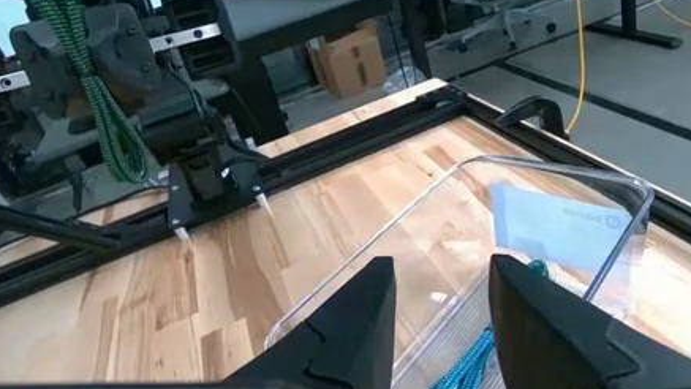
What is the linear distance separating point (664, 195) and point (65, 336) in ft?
1.98

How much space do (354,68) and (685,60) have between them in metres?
1.90

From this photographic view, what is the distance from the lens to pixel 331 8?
1003 mm

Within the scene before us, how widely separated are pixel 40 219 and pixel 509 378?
0.67m

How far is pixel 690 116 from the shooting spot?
2077mm

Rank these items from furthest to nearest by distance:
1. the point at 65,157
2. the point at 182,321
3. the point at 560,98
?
1. the point at 560,98
2. the point at 65,157
3. the point at 182,321

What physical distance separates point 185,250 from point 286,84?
9.968ft

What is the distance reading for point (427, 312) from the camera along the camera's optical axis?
0.43 metres

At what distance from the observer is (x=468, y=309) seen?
41.6 centimetres

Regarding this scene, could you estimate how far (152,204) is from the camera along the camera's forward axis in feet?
2.45

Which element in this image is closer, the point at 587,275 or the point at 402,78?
the point at 587,275

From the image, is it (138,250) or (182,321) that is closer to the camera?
(182,321)

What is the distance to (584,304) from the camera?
7.6 centimetres

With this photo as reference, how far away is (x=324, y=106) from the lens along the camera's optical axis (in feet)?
10.67

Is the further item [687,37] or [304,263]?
[687,37]

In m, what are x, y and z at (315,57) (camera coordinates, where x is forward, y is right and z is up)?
(3.397, -0.188, 0.902)

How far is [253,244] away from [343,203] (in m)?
0.12

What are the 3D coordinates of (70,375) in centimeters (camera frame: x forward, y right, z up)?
(50.5, -25.4, -16.8)

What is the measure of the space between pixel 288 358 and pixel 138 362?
483mm

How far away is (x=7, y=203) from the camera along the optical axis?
11.228ft

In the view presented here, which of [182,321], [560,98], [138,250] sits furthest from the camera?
[560,98]

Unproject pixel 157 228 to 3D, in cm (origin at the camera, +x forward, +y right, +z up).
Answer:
(67.3, -23.5, -4.3)

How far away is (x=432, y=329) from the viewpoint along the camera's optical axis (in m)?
0.41
